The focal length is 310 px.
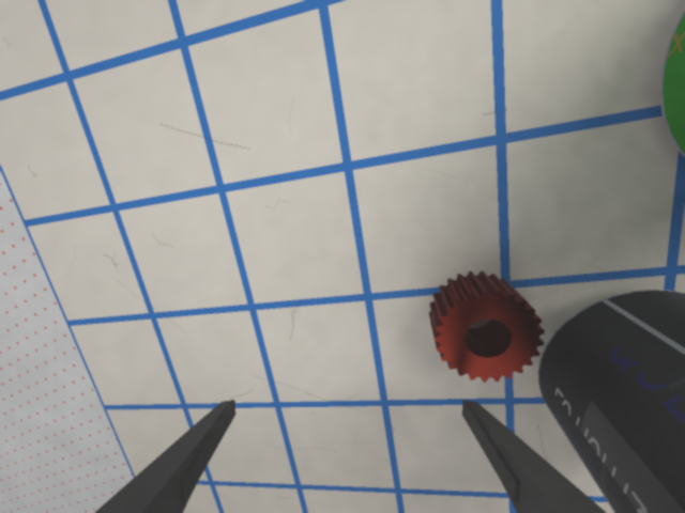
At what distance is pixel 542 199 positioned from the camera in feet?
0.35

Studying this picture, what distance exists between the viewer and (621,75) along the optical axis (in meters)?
0.09

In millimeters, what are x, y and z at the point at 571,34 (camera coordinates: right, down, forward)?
(69, -67, 92)

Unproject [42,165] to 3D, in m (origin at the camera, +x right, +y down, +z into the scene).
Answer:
(-0.133, -0.040, 0.135)

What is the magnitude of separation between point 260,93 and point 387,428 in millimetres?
153

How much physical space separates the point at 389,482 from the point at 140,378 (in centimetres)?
13.9

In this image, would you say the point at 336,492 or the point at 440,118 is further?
the point at 336,492

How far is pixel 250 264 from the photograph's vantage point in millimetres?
132

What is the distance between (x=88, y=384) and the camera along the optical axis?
16.9cm

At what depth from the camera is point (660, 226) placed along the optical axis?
4.03 inches

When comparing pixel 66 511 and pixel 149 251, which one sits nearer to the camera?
pixel 149 251

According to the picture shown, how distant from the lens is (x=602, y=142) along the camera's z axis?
99 mm

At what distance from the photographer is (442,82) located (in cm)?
10.1

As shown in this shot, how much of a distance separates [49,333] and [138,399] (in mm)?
58

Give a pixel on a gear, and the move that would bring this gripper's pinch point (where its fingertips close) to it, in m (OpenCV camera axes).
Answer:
[487, 340], offset (0.052, -0.019, 0.011)

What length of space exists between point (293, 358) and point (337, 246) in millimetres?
58

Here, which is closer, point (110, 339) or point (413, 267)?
point (413, 267)

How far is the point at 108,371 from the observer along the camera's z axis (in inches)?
6.45
